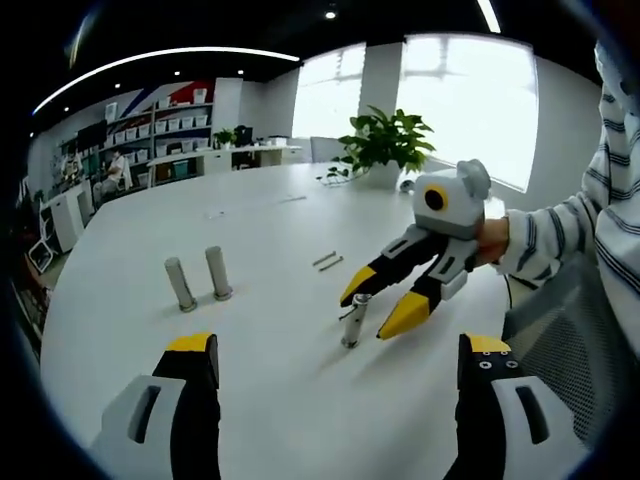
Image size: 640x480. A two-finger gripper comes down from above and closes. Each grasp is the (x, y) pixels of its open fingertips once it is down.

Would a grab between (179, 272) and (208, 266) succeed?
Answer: No

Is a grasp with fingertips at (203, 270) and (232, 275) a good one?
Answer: Yes

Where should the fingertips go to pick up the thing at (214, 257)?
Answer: [[202, 276], [234, 269]]

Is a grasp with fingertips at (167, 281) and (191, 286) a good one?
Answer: Yes

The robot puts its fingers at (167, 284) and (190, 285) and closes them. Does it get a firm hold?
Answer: Yes

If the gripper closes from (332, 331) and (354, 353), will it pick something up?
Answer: No

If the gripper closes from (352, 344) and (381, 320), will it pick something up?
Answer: No

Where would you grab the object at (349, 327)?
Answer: [[343, 310], [369, 332]]

